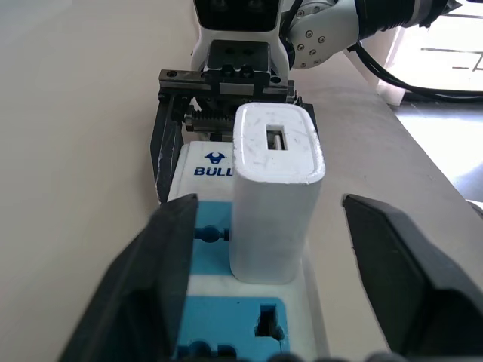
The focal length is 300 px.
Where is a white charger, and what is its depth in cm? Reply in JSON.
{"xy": [275, 200], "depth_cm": 8.3}
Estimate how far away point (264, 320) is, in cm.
10.6
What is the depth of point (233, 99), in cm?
18.3
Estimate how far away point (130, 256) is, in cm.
7.2
